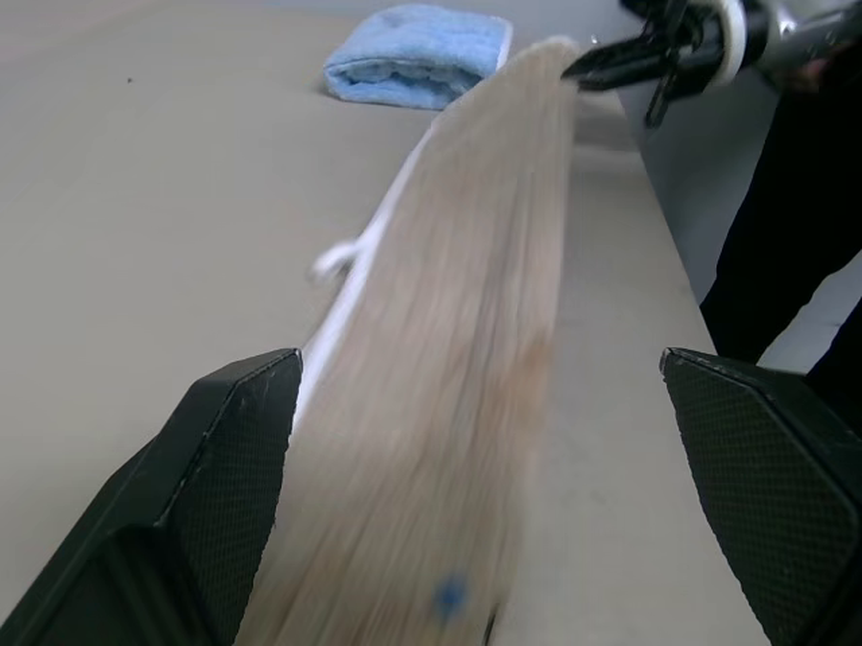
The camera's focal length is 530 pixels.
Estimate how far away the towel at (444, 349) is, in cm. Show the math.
Actual span ~ 10.9 cm
Edge pixels: (321, 324), (546, 371)
Span in pixels = sqrt((546 - 321)**2 + (371 - 324)**2) = 230 px
Depth = focal length * actual span / span in pixels = 530 * 10.9 / 230 = 25.1 cm
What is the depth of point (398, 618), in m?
0.158
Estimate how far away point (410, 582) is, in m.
0.167
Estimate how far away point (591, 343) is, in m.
0.262
